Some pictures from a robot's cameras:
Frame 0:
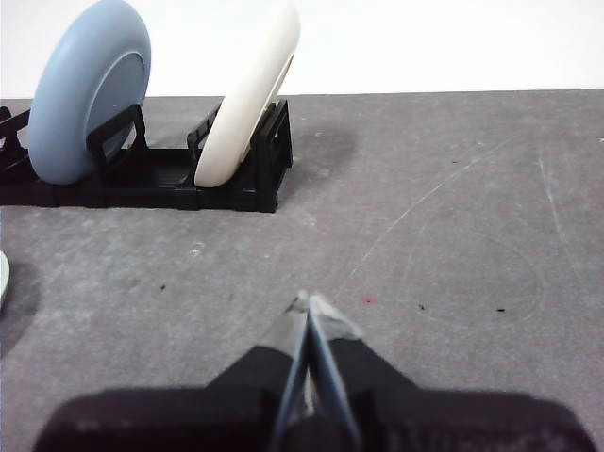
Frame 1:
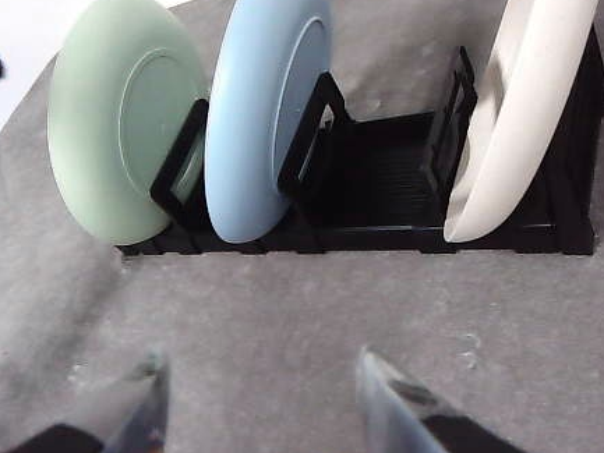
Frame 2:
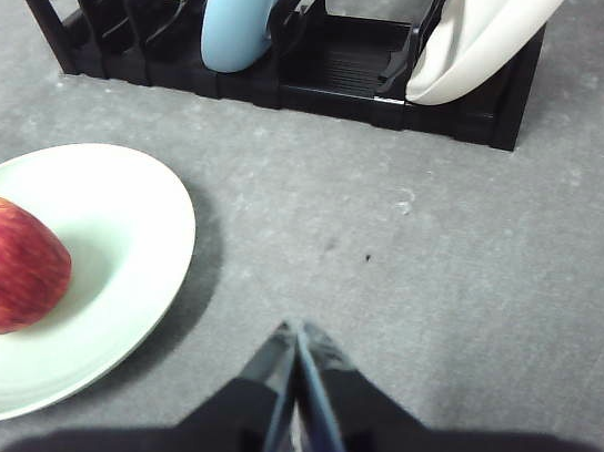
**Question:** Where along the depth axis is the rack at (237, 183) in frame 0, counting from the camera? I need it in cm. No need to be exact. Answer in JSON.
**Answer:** {"result_cm": 42}

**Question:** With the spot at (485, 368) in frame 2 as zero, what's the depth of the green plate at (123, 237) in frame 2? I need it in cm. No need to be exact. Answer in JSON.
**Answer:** {"result_cm": 8}

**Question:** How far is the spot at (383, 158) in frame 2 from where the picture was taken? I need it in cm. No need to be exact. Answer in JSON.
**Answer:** {"result_cm": 36}

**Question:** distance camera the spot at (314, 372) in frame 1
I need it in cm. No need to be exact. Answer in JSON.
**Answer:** {"result_cm": 41}

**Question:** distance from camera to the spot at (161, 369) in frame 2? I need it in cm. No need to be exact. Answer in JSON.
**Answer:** {"result_cm": 27}

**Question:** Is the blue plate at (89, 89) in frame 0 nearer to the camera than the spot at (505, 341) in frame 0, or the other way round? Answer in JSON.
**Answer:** {"result": "spot at (505, 341) in frame 0"}

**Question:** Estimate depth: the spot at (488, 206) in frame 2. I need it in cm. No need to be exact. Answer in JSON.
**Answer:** {"result_cm": 32}

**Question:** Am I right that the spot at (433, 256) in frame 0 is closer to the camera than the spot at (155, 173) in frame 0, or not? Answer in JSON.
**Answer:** {"result": true}

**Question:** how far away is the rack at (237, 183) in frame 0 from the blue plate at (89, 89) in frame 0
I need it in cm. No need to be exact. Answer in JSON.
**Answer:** {"result_cm": 15}

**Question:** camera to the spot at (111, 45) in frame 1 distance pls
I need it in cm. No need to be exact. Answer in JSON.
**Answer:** {"result_cm": 44}

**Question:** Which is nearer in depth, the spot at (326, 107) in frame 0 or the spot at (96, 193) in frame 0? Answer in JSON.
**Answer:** {"result": "spot at (96, 193) in frame 0"}

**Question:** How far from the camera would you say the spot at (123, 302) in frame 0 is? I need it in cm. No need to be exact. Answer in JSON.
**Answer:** {"result_cm": 32}

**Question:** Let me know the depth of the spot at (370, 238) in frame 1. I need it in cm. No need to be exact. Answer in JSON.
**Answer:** {"result_cm": 44}

